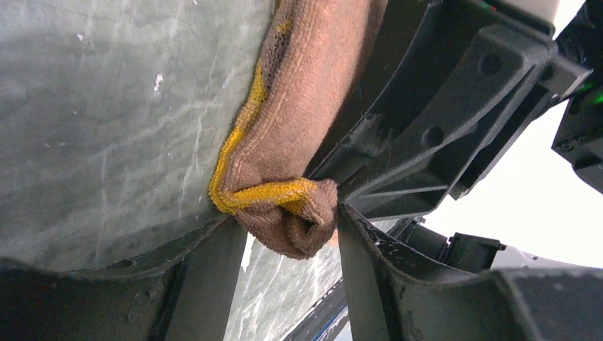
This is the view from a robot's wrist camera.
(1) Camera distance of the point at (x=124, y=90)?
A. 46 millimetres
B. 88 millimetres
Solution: B
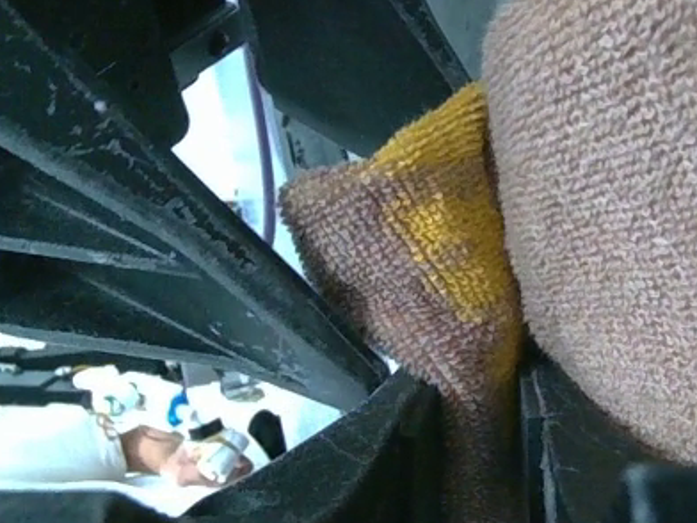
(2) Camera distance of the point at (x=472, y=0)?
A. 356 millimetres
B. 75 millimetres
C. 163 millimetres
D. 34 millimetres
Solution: C
